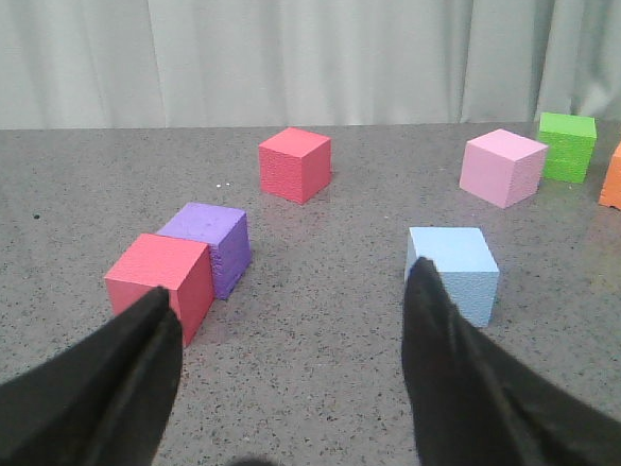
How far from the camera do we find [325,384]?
0.39 meters

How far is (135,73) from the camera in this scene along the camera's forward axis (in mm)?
743

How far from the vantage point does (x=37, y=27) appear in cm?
71.0

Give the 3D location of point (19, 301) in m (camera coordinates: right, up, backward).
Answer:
(-0.258, -0.061, -0.465)

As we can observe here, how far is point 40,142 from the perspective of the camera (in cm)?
74.9

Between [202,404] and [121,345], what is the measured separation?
30.9 centimetres

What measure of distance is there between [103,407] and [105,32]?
0.74 metres

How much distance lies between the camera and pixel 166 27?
0.70m

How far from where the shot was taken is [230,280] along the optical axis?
46.7cm

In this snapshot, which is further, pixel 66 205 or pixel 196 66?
pixel 196 66

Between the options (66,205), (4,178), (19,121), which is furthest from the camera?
(19,121)

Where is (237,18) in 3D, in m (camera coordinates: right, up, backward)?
(-0.100, 0.293, -0.702)

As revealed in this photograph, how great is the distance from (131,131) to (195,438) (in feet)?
1.81

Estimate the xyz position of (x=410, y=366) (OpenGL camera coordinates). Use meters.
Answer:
(0.021, -0.029, -0.114)

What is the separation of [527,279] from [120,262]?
0.35 meters

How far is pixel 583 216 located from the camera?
567mm

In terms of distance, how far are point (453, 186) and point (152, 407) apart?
22.47 inches

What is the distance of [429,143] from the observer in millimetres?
723

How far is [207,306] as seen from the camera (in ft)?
1.47

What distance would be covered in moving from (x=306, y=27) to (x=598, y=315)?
1.667 feet

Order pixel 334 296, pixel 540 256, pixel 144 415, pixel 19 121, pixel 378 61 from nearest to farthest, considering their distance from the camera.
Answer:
pixel 144 415, pixel 334 296, pixel 540 256, pixel 378 61, pixel 19 121

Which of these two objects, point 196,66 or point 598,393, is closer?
point 598,393

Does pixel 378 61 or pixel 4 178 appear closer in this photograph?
pixel 4 178
